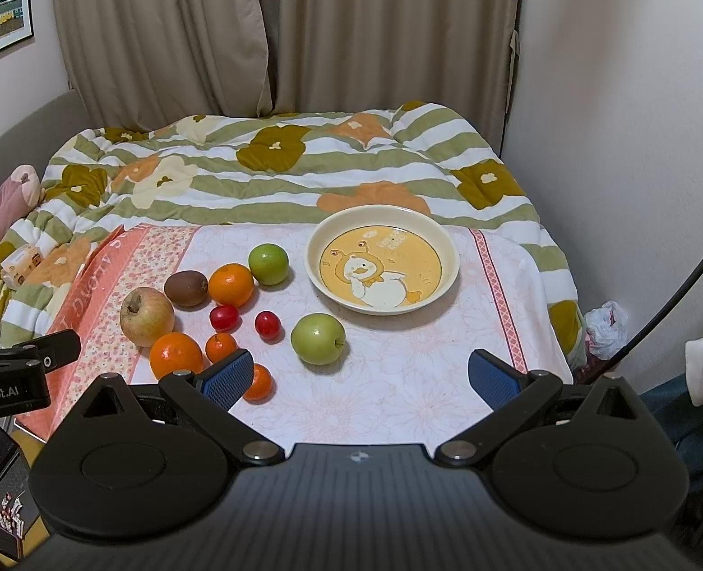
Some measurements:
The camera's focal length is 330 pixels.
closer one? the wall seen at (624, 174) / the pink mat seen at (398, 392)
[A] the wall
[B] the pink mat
B

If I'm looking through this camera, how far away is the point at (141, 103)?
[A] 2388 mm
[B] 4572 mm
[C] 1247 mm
C

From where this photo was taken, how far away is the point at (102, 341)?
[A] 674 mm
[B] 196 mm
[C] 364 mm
C

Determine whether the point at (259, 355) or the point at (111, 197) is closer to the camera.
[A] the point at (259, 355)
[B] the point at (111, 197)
A

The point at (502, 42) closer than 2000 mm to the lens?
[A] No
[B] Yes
B

